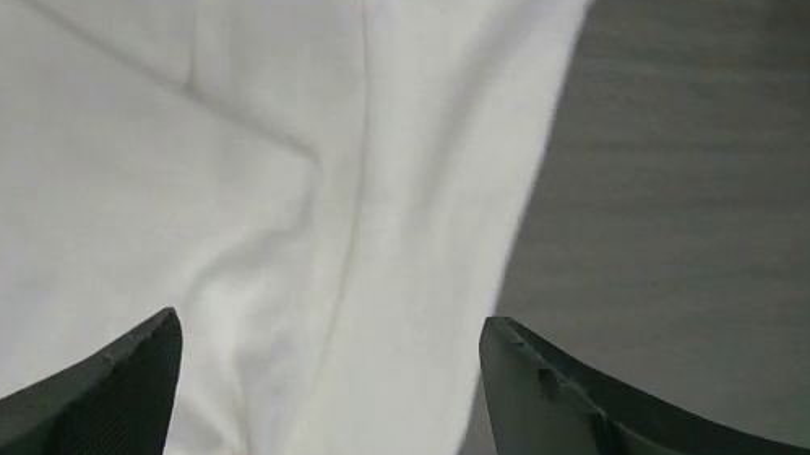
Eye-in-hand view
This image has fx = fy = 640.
1. How far forward must the end effector still travel before its fingertips come level with the white cloth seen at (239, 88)? Use cm.
The white cloth is 10.0 centimetres ahead.
2. hmm, the white cloth... left of my hand or right?
left
